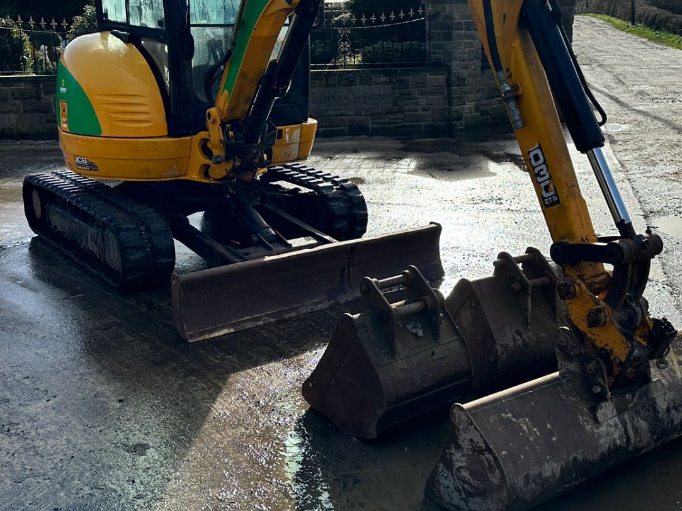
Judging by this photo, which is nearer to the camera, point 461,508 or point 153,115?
point 461,508

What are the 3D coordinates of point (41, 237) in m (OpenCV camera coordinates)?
(-2.54, -0.16, 7.40)

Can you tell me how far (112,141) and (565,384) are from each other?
12.3 ft

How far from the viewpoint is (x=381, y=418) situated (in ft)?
12.4

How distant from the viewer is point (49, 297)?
5.95 meters

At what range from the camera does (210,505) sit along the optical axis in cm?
346

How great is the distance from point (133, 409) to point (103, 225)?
192cm

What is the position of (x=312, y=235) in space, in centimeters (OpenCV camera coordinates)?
(-20, -15, 606)

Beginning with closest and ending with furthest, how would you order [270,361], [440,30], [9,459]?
[9,459], [270,361], [440,30]

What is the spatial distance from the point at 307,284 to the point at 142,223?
1237mm

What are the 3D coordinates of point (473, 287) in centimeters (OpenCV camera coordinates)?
(63, 15, 409)

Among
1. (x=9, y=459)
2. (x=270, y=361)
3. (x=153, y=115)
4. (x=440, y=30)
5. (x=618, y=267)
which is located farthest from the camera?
(x=440, y=30)

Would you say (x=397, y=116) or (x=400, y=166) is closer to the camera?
(x=400, y=166)

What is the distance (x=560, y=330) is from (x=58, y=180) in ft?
15.8

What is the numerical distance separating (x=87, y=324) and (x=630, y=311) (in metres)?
3.44

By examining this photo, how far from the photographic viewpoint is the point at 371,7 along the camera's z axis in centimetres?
1539

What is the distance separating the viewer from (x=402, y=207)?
8.13 m

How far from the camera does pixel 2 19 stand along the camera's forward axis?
45.4ft

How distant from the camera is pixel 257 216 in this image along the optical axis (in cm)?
612

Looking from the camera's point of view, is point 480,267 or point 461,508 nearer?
point 461,508

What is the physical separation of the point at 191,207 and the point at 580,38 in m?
35.7

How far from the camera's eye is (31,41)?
16057mm

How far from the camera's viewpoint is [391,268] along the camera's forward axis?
580 centimetres
